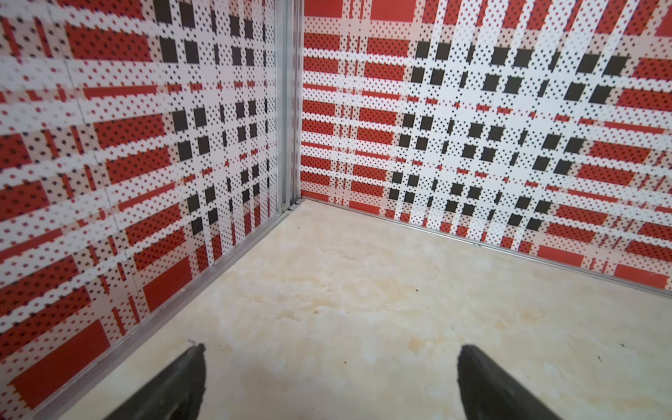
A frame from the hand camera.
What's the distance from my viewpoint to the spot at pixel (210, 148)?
about 368 mm
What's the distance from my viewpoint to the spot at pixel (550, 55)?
about 375 mm
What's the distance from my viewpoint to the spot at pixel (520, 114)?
about 415 mm
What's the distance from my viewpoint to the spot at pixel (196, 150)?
about 346 mm
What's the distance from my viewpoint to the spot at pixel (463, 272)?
about 389 mm
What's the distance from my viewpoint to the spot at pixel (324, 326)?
about 287 mm
